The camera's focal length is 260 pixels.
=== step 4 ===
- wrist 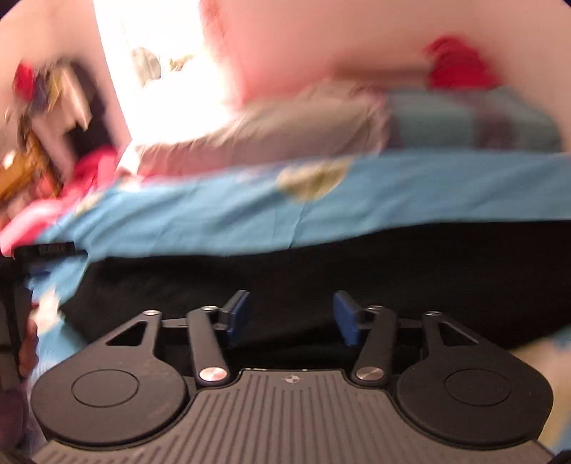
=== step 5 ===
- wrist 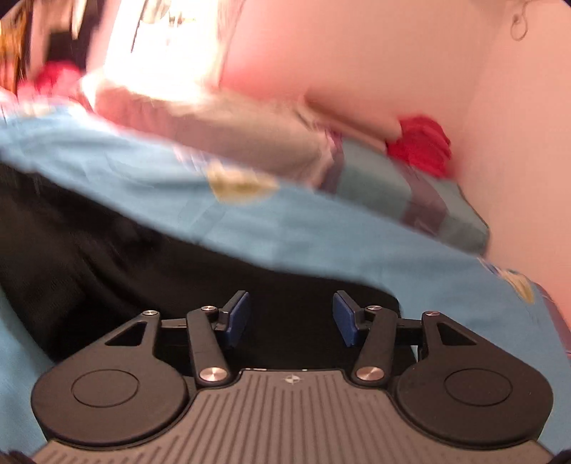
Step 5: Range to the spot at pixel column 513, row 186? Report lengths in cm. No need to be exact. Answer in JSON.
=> {"result_cm": 77}
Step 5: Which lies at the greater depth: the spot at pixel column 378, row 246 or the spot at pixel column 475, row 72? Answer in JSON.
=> {"result": "spot at pixel column 475, row 72"}
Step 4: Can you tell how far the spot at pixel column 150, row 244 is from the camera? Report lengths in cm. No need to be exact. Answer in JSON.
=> {"result_cm": 37}
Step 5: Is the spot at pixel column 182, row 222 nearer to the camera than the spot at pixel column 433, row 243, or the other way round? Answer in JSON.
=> {"result": "spot at pixel column 182, row 222"}
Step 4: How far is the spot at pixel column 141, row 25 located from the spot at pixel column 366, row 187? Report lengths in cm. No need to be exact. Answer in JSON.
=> {"result_cm": 231}
